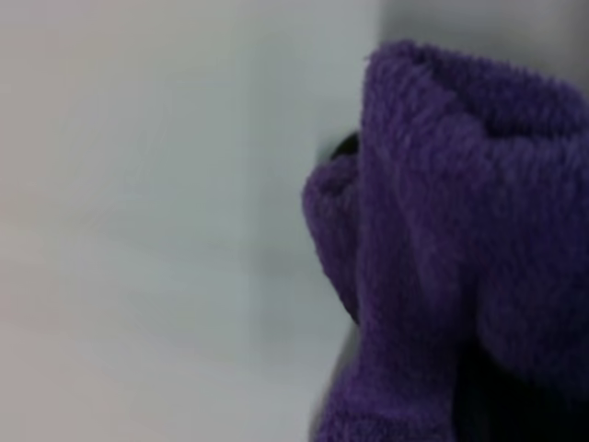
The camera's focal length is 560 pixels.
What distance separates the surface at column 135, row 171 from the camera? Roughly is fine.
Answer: 13 cm
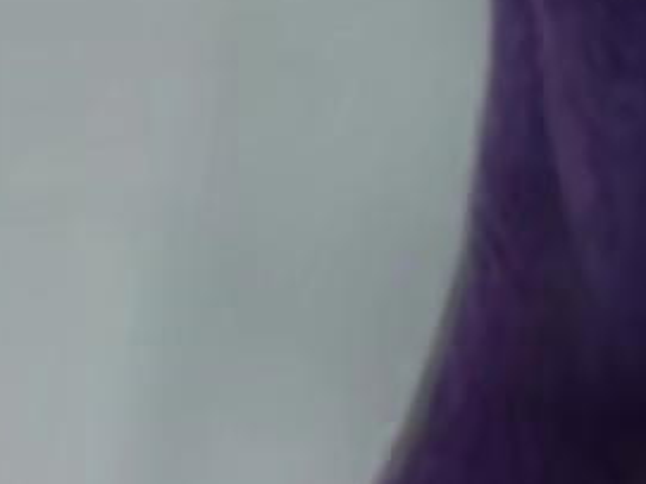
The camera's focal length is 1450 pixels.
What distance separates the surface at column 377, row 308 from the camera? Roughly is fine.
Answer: 15 cm
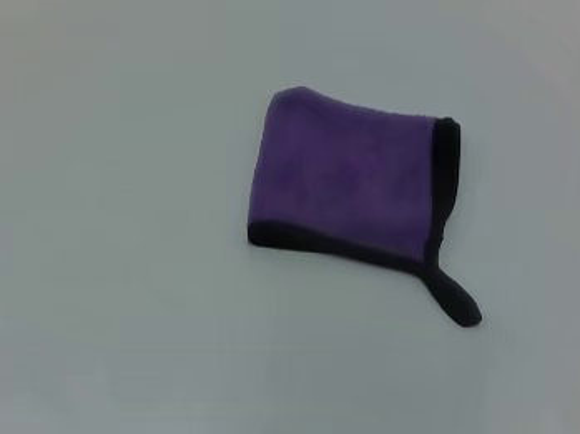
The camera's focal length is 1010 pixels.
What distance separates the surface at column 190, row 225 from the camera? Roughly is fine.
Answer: 58 cm
